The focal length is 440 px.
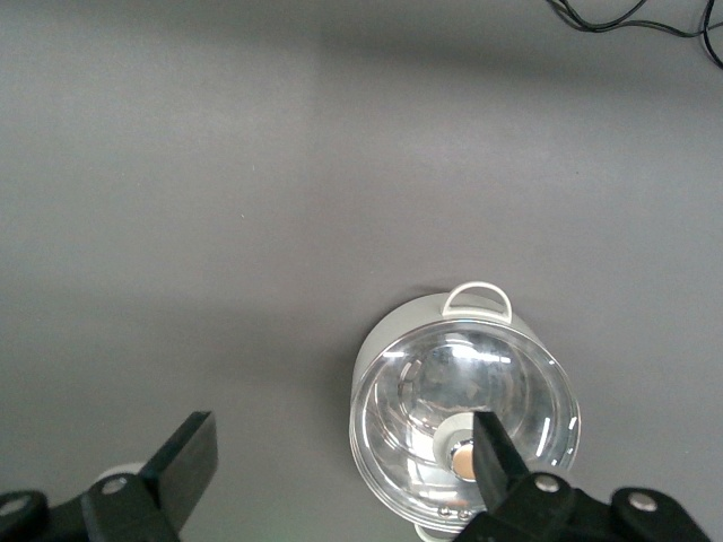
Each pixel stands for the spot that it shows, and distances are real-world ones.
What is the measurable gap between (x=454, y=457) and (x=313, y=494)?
30.9cm

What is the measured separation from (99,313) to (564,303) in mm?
622

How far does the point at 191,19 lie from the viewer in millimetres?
528

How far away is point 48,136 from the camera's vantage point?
558 millimetres

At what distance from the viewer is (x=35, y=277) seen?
589 millimetres

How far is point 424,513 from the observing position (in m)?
0.469

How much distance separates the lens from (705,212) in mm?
539

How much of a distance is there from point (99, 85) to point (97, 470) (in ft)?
1.760

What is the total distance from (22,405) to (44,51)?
484 millimetres

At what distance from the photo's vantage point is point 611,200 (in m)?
0.541

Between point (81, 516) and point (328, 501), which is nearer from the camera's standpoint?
point (81, 516)

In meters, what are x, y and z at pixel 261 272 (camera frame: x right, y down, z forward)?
(-0.135, 0.000, 0.575)

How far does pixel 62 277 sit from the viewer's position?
0.588m

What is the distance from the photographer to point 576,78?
52.1 centimetres

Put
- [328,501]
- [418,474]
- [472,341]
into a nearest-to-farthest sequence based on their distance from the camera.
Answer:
[418,474] < [472,341] < [328,501]

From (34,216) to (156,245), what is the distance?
16.9cm

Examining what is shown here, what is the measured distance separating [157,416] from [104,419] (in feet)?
0.260

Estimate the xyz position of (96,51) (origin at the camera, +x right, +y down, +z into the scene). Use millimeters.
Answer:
(-334, -276, 539)

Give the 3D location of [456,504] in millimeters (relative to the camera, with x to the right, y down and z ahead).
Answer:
(100, 252, 472)

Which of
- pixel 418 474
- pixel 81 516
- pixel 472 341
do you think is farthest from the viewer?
pixel 472 341

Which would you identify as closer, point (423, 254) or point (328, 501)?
point (423, 254)

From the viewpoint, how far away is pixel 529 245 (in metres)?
0.555

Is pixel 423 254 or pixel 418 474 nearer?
pixel 418 474
